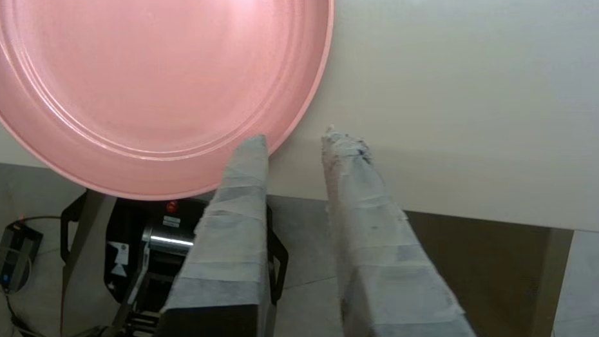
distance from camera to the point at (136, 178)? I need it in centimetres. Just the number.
23.3
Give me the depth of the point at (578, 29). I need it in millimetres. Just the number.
224
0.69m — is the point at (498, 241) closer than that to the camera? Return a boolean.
true
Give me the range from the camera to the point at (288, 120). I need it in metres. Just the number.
0.215
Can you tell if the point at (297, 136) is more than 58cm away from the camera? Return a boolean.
false
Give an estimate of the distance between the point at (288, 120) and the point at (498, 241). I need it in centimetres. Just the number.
24.4
